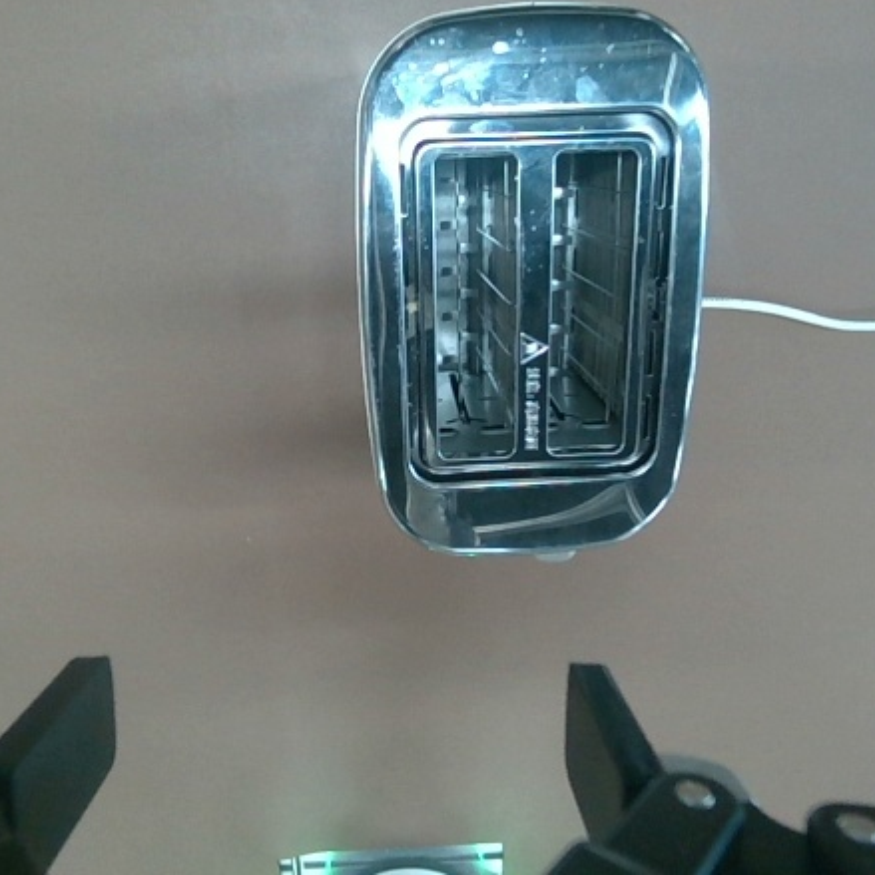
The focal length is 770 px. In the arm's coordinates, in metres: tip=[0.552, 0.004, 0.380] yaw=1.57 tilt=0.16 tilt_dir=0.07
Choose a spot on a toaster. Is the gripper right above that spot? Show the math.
Toaster: at (535, 389)
Going straight down, the gripper lands at: (364, 406)
Error right in the picture ≈ 0.080 m
Error up in the picture ≈ 0.008 m
Picture right, in the arm's axes = (cos(yaw), sin(yaw)) = (cos(1.57), sin(1.57)) = (0.001, 1.000)
Picture up, in the arm's axes = (-sin(yaw), cos(yaw)) = (-1.000, 0.001)
Move = error right × picture right + error up × picture up = 0.080 × (0.001, 1.000) + 0.008 × (-1.000, 0.001) = (-0.008, 0.080) m
New position = tip + move = (0.552, 0.004) + (-0.008, 0.080) = (0.544, 0.084) m
Distance to move = √((-0.008)² + 0.080²) = 0.080 m
Lined up (within 0.02 m)? 0.080 ≥ 0.02, so no
